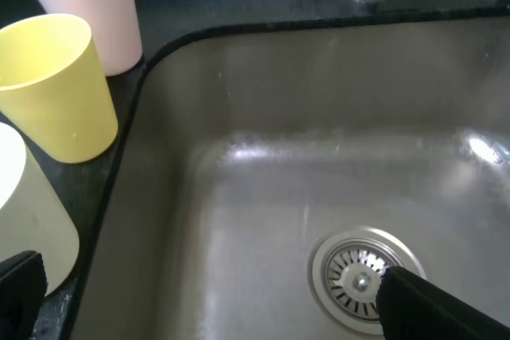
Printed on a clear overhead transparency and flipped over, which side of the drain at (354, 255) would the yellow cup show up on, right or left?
right
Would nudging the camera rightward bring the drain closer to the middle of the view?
yes
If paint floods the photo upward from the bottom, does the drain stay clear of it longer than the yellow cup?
no
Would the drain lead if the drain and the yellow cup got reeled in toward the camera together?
no
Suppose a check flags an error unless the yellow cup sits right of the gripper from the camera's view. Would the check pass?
no
